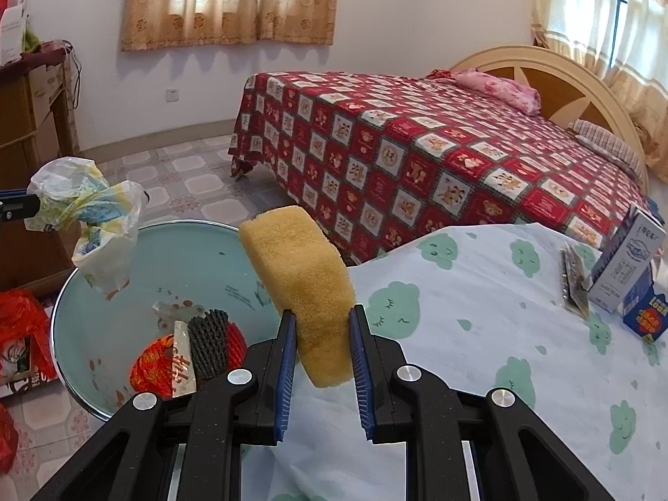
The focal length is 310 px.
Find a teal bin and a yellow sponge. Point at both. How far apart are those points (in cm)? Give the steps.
Teal bin: pixel (189, 266), depth: about 33.7 cm
Yellow sponge: pixel (302, 271), depth: about 12.0 cm
Offset in the image plane: about 14.3 cm
Depth offset = 33.7 - 12.0 = 21.7 cm
Straight-line distance = sqrt(offset in the image plane^2 + depth offset^2) = sqrt(14.3^2 + 21.7^2) = 26.0 cm
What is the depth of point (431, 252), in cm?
29.9
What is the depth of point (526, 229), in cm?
36.2
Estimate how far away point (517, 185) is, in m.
0.53
